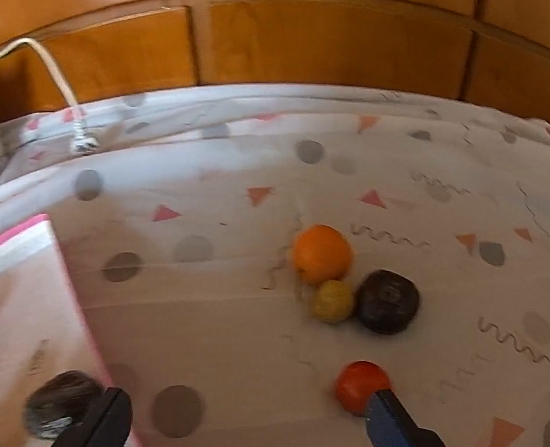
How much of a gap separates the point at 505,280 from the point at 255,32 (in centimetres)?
40.0

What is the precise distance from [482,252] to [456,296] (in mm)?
68

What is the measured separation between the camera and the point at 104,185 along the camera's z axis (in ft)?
1.041

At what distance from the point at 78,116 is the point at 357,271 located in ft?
1.091

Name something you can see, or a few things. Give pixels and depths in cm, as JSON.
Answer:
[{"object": "patterned counter", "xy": [251, 178], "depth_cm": 34.0}, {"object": "round red-orange fruit", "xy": [360, 386], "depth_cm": 16.8}]

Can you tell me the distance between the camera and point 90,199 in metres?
0.310

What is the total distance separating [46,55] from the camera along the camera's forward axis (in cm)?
31.6

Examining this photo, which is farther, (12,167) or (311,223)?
(12,167)

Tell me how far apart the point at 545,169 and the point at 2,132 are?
77.6cm

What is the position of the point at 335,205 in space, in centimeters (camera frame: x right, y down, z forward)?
(5.3, -1.7, 31.7)

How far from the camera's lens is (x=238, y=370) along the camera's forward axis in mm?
192

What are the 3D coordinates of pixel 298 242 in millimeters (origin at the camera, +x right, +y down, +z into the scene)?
(16, 12, 239)

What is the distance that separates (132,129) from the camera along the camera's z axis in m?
0.422

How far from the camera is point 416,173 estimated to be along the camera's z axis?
36.5 cm

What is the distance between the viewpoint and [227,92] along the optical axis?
0.450 meters

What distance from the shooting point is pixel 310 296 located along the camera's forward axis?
23.8 centimetres

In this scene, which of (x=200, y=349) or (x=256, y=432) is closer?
(x=256, y=432)

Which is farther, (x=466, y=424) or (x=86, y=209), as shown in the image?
(x=86, y=209)
